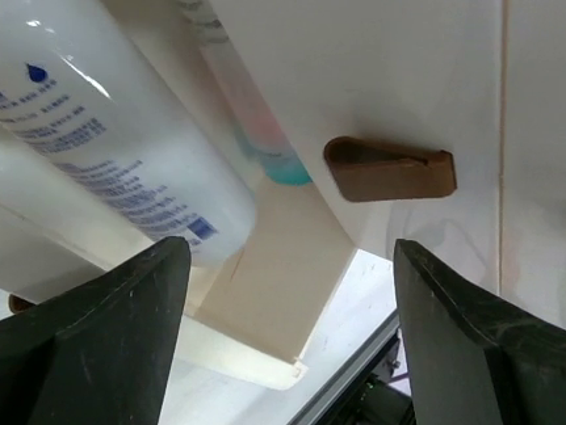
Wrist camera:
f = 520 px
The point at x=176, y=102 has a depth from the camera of 17.2cm.
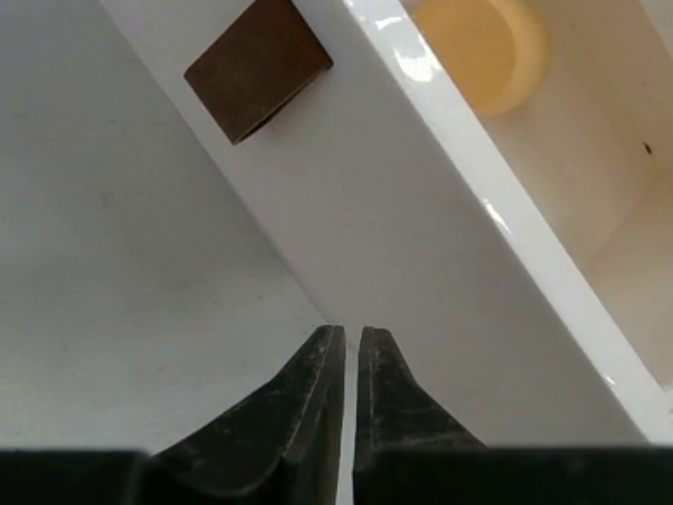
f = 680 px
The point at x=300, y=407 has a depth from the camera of 9.7cm.
